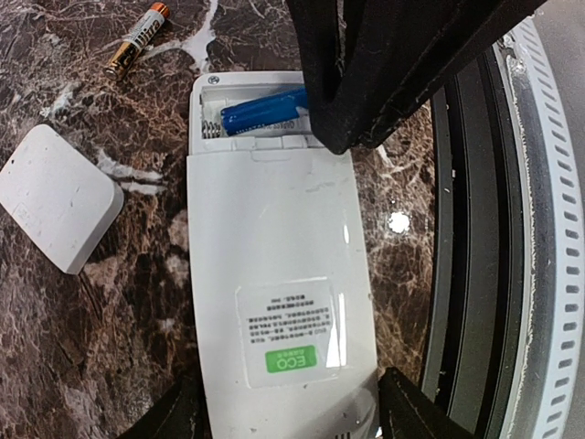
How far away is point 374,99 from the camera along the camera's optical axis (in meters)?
0.07

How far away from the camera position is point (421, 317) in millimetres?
112

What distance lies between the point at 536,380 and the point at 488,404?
0.110ft

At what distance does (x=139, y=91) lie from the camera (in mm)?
113

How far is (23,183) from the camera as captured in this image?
0.09 meters

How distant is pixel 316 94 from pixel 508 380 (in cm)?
15.3

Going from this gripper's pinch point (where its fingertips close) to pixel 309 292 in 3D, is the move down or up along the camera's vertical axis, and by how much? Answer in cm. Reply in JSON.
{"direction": "up", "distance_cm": 3.3}

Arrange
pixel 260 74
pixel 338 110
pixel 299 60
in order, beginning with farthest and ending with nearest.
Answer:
pixel 299 60, pixel 260 74, pixel 338 110

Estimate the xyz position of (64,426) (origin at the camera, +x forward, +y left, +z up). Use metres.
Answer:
(0.083, 0.086, -0.081)

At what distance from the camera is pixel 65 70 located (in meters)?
0.11

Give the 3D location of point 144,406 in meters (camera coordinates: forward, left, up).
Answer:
(0.091, 0.050, -0.066)

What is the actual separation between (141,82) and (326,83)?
0.08 meters

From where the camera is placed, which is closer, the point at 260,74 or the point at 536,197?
the point at 260,74

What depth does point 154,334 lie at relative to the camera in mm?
97

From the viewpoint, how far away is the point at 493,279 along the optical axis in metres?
0.12

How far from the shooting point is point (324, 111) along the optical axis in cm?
8.3

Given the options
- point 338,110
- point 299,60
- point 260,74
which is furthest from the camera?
point 299,60

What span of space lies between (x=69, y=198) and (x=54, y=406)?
0.267 feet

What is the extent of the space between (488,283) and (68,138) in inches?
7.59

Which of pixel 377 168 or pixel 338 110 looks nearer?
pixel 338 110

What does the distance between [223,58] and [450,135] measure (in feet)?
0.36

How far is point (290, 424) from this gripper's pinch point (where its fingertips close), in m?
0.01

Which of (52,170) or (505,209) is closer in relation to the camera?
(52,170)

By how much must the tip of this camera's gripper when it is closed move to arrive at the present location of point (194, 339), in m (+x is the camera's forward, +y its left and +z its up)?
(0.007, 0.033, 0.013)

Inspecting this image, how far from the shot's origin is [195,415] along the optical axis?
85mm

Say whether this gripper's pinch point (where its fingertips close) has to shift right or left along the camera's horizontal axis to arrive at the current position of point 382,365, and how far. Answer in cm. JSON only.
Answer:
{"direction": "right", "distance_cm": 3.5}

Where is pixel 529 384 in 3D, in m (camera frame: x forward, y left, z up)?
(0.110, -0.125, -0.083)
